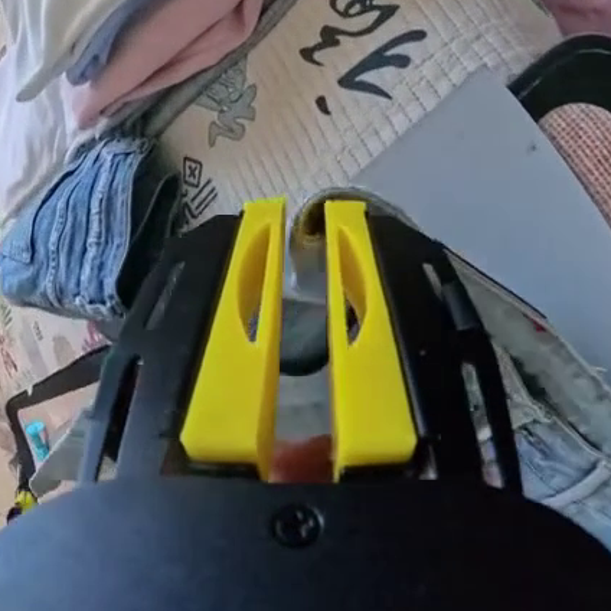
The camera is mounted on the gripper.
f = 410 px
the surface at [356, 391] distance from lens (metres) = 0.073
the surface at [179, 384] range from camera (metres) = 0.073
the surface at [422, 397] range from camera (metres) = 0.072
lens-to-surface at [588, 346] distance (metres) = 0.221
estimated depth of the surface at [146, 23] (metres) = 0.261
